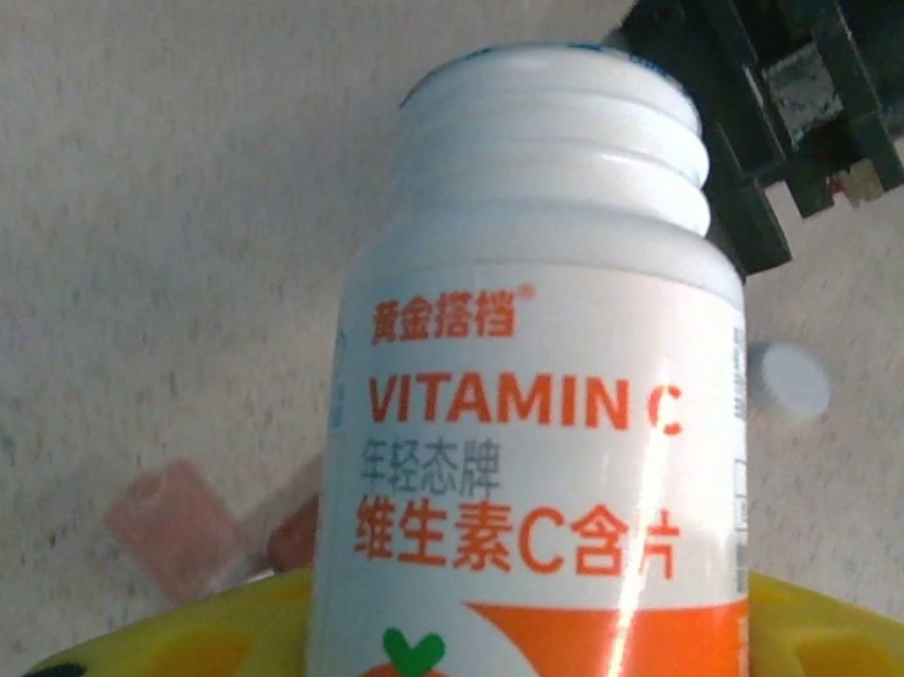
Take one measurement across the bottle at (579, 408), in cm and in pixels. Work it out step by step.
Physical size ≈ 3.8 cm
Opposite edges: (331, 408), (743, 408)
Size in pixels = 743 - 331 = 412 px
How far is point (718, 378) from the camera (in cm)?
6.1
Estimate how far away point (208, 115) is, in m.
0.335
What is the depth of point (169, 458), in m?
0.248
